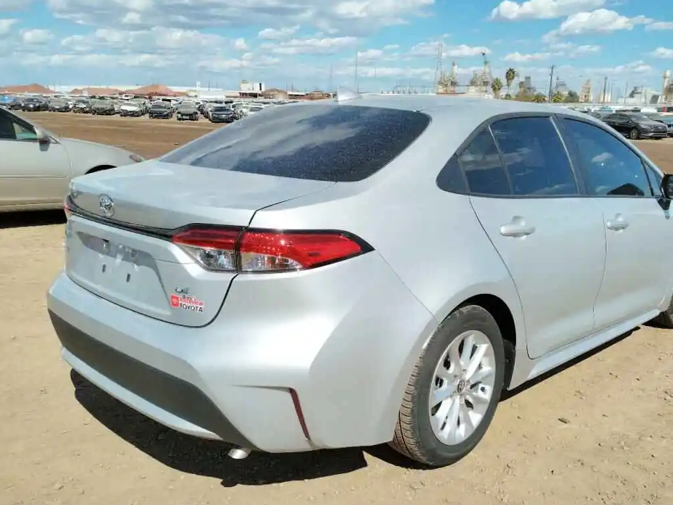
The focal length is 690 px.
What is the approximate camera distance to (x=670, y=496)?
294cm

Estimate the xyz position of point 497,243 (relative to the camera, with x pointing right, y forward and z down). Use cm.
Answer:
(74, 315, -4)

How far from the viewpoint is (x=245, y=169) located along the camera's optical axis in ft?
10.3

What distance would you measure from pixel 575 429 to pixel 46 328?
11.6ft

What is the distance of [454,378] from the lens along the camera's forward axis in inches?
120

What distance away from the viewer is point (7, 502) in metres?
2.86

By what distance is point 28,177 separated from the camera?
8168mm

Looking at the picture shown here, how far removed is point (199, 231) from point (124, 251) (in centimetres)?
50

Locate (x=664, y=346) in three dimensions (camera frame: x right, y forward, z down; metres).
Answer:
(2.31, 4.78, 0.66)

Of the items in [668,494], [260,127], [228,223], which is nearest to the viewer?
[228,223]

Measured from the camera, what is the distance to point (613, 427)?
3.58m

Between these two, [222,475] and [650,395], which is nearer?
[222,475]

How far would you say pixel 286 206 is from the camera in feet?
8.37

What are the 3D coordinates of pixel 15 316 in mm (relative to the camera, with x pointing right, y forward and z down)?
(-2327, 5113, 465)

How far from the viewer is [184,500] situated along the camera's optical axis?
289 centimetres

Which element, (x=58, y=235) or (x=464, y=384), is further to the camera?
(x=58, y=235)

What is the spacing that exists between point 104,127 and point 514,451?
129 ft

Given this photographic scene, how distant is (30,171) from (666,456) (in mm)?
7359

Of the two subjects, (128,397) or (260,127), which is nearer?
(128,397)

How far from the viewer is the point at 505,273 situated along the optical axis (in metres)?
3.15

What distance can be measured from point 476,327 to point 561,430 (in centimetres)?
94

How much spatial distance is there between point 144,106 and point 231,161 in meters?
71.7

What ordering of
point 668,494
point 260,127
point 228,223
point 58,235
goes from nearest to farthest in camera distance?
point 228,223 → point 668,494 → point 260,127 → point 58,235
